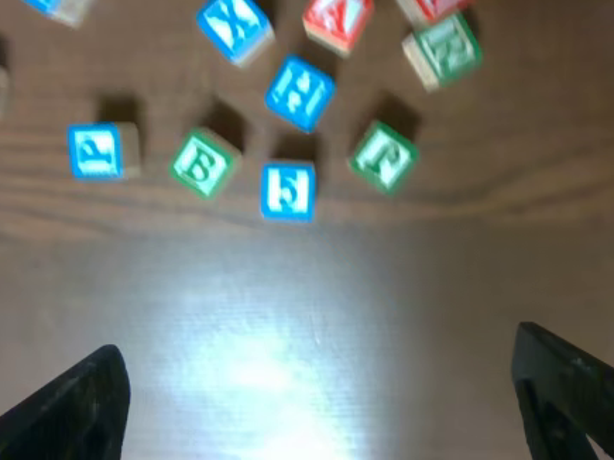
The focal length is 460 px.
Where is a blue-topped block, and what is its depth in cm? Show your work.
Location: (288, 178)
Endpoints: (288, 162), (288, 220)
Apparent size = 220 - 162 = 58 px
True size ~ 3.4 cm
Distance from the camera = focal length * true size / apparent size = 460 * 3.4 / 58 = 27.0 cm
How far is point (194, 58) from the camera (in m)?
0.28
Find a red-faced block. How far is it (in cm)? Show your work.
Location: (339, 13)
Endpoints: (312, 0), (363, 28)
Apparent size = sqrt((363 - 312)**2 + (28 - 0)**2) = 58 px
True size ~ 3.1 cm
Distance from the camera = focal length * true size / apparent size = 460 * 3.1 / 58 = 24.6 cm
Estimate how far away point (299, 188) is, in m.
0.26
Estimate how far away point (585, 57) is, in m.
0.27
